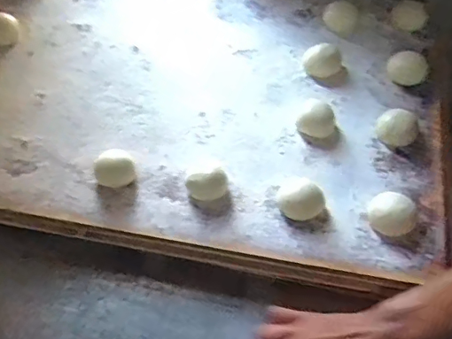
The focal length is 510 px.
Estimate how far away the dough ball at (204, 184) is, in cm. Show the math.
Edge pixels: (185, 185), (229, 185)
Physical size ≈ 4.4 cm
Size in pixels = 229 − 185 = 44 px
Distance from the camera = focal length × physical size ÷ size in pixels = 510 × 4.4 ÷ 44 = 51.0 cm
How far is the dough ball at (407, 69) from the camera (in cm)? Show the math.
Edge pixels: (385, 68), (429, 68)
Physical size ≈ 5.1 cm
Size in pixels = 429 − 385 = 44 px
Distance from the camera = focal length × physical size ÷ size in pixels = 510 × 5.1 ÷ 44 = 59.1 cm
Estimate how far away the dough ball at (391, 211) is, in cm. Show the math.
Edge pixels: (366, 214), (417, 214)
Physical size ≈ 4.9 cm
Size in pixels = 417 − 366 = 51 px
Distance from the camera = focal length × physical size ÷ size in pixels = 510 × 4.9 ÷ 51 = 49.0 cm
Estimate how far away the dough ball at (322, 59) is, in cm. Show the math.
Edge pixels: (302, 61), (342, 61)
Physical size ≈ 4.7 cm
Size in pixels = 342 − 302 = 40 px
Distance from the camera = focal length × physical size ÷ size in pixels = 510 × 4.7 ÷ 40 = 59.9 cm
